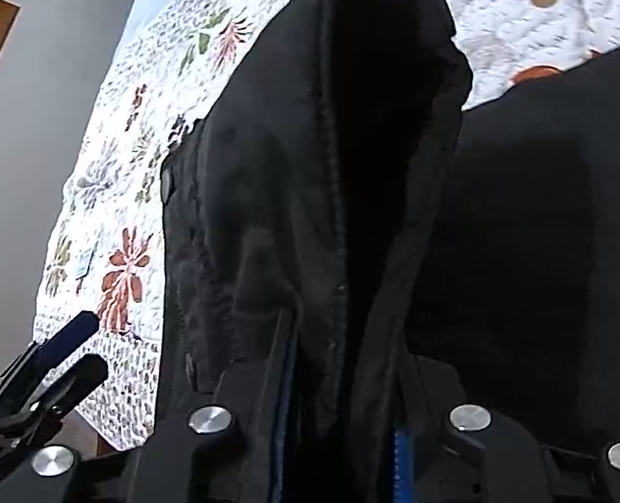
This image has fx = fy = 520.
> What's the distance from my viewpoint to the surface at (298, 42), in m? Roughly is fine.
It's 0.11 m away.
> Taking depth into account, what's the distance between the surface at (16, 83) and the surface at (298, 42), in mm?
It comes to 1802 mm.
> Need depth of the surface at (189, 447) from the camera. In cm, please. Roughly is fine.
7 cm.
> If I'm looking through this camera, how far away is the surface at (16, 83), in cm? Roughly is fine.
Roughly 151 cm from the viewpoint.
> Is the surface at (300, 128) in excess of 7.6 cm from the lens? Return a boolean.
True
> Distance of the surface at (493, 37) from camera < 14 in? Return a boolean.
True
